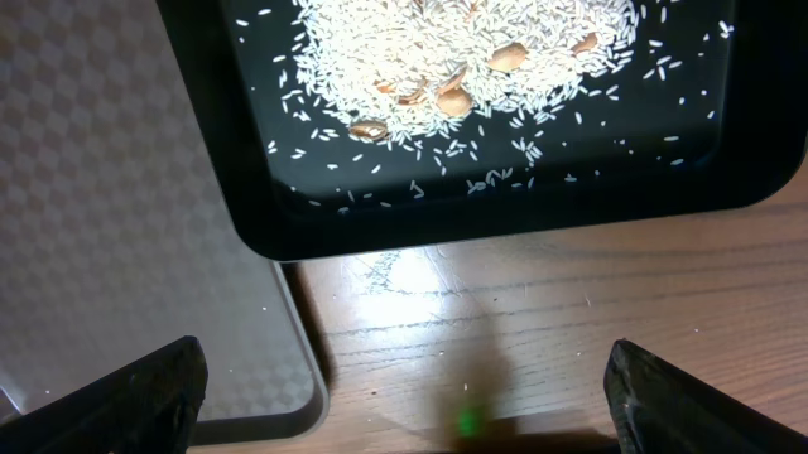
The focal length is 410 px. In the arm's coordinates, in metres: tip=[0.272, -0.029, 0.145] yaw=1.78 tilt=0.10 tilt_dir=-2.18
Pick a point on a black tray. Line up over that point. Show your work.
Black tray: pixel (739, 149)
Where the gripper would land: (420, 192)
Gap right in the image ≈ 0.162 m
Gap up in the image ≈ 0.031 m
Image right, in the arm's axes = (cos(yaw), sin(yaw)) = (cos(1.78), sin(1.78)) = (-0.208, 0.978)
Image up, in the arm's axes = (-sin(yaw), cos(yaw)) = (-0.978, -0.208)
Move = gap right · image right + gap up · image up = 0.162 · (-0.208, 0.978) + 0.031 · (-0.978, -0.208) = (-0.064, 0.152) m
Goal = tip + move = (0.272, -0.029) + (-0.064, 0.152) = (0.208, 0.123) m
Length of the move = √((-0.064)² + 0.152²) = 0.165 m
Already lined up (within 0.02 m)? 0.165 ≥ 0.02, so no
